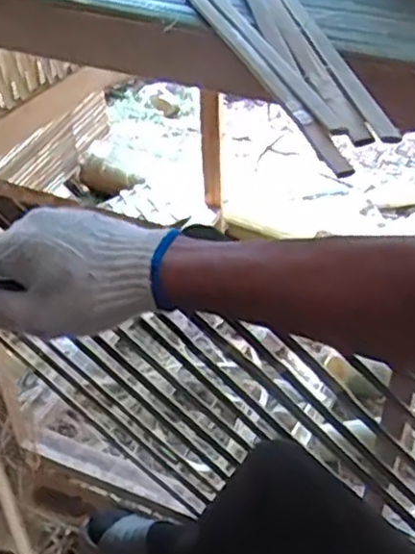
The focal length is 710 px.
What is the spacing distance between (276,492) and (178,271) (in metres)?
0.283

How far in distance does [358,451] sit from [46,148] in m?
1.218

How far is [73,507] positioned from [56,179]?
35.83 inches

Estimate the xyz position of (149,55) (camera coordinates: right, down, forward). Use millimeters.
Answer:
(-50, -192, 614)

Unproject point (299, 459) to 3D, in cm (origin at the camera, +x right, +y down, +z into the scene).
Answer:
(8.3, 16.3, 63.0)

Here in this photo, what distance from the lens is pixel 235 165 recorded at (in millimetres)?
2011

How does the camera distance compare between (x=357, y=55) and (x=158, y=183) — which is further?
(x=158, y=183)

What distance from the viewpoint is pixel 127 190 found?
1.751 metres

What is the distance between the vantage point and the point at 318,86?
484 millimetres

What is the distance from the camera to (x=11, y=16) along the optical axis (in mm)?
672

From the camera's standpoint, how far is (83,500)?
110.7 cm

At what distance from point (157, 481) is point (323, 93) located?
70.4 cm

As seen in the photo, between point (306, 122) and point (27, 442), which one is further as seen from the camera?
point (27, 442)

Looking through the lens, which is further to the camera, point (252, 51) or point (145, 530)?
point (145, 530)

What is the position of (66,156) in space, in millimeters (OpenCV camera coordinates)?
(-349, -301, 1780)

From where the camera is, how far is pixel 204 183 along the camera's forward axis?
5.264ft

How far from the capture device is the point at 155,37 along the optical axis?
0.605m

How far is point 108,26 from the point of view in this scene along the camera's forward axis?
2.076 ft

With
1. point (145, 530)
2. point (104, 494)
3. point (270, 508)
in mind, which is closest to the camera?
point (270, 508)

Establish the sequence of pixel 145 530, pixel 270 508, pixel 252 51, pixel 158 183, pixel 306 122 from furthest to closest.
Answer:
pixel 158 183
pixel 145 530
pixel 270 508
pixel 252 51
pixel 306 122

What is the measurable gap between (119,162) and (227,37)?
131.4 centimetres

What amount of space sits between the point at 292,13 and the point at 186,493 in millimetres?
678

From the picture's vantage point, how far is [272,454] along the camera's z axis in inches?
24.88
